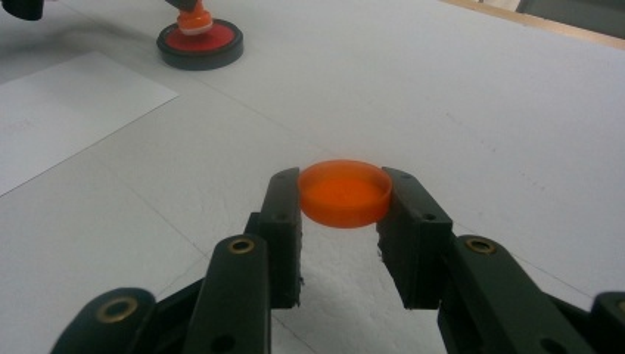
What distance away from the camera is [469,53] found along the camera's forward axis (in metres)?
0.289

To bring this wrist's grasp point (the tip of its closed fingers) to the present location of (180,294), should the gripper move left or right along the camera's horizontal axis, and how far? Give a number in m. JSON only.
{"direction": "left", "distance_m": 0.036}

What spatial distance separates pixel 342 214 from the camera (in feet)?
0.272

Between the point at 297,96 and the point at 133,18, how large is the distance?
20.3 cm

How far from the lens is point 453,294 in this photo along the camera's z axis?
69 millimetres

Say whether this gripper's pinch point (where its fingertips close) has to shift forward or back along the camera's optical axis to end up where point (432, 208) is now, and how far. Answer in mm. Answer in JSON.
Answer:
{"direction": "back", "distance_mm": 36}

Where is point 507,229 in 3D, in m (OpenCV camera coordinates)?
(0.100, 0.027, 0.162)

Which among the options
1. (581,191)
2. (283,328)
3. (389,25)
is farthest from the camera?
(389,25)

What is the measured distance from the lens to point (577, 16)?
4.278 ft

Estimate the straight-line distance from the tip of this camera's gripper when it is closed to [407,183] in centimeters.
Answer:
2.9

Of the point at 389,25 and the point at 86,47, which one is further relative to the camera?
the point at 389,25

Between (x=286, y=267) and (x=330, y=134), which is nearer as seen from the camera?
(x=286, y=267)

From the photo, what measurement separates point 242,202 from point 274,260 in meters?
0.098

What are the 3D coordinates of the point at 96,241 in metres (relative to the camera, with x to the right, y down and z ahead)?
(-0.100, 0.030, 0.148)

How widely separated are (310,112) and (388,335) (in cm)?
14.5

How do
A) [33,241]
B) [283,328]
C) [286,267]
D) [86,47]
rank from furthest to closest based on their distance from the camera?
[86,47], [33,241], [283,328], [286,267]

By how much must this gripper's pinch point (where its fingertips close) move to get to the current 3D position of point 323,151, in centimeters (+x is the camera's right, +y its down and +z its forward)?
(-0.2, -2.2, 8.3)

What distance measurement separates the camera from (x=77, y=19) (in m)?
0.299

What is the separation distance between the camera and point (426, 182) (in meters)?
0.181

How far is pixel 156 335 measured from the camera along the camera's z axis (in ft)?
0.191

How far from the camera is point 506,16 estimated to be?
39.5 centimetres

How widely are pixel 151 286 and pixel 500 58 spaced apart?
1.048ft

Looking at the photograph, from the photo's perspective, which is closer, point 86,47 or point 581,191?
point 581,191

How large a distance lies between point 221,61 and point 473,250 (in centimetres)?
23.7

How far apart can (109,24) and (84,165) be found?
0.622 ft

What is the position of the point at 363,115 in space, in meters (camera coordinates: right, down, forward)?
(0.035, -0.042, 0.221)

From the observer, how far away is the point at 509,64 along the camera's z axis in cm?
27.8
